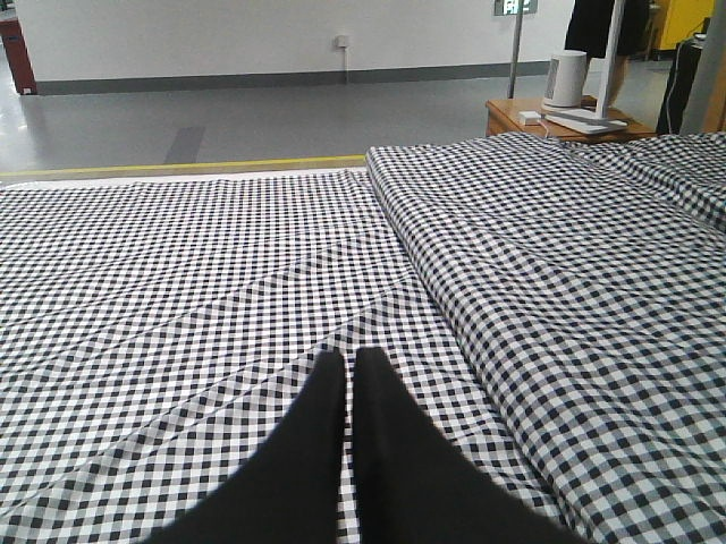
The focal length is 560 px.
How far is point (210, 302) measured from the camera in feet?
3.100

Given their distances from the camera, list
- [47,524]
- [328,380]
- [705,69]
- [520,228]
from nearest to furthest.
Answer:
1. [328,380]
2. [47,524]
3. [520,228]
4. [705,69]

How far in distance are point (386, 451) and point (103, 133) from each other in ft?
13.111

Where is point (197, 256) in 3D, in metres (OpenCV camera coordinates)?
(-0.295, 0.015, 1.087)

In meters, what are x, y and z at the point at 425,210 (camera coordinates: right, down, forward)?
(0.146, -0.075, 1.073)

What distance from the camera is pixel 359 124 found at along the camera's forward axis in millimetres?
3735

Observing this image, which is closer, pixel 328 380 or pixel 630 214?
pixel 328 380

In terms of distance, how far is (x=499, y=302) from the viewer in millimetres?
780

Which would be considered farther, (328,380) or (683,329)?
(683,329)

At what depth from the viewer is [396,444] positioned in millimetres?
79

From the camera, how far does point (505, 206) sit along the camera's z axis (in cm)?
107.2

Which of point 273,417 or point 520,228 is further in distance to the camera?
point 520,228

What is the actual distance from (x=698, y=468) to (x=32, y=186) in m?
1.486

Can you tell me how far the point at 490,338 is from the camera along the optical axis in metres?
0.732

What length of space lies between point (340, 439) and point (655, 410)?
61.8 centimetres

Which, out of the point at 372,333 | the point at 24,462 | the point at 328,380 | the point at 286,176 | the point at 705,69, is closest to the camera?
the point at 328,380

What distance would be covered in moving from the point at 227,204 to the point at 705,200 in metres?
0.995

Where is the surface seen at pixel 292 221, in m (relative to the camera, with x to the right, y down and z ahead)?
(-0.126, -0.060, 1.215)

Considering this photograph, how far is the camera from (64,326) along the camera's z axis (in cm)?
89.1

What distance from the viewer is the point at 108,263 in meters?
1.072

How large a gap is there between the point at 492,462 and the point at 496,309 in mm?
205

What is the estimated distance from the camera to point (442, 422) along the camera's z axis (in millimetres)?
695

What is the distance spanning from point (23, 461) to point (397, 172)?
890 mm
